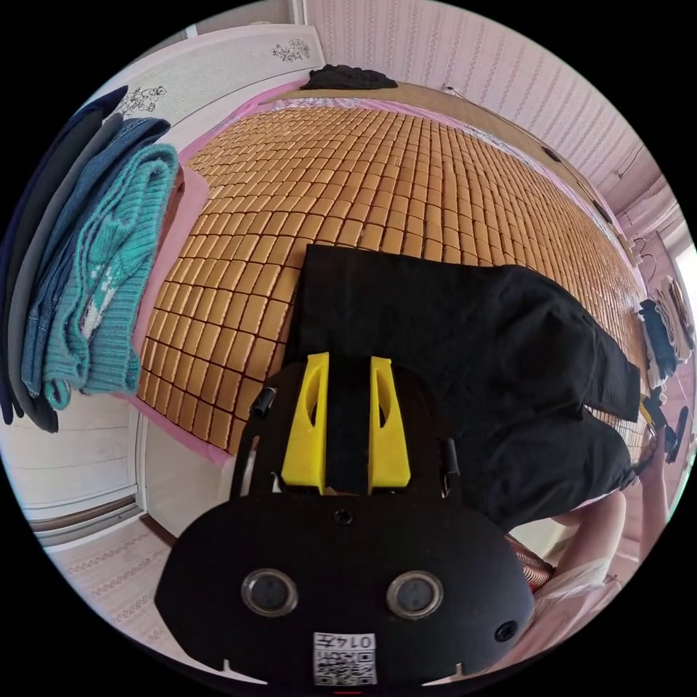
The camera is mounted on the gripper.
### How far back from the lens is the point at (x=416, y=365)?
Approx. 21.1 cm

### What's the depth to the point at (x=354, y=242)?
Approx. 23.3 cm

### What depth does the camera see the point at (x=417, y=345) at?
Approx. 21.5 cm

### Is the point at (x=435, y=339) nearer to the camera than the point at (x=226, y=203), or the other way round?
The point at (x=435, y=339)

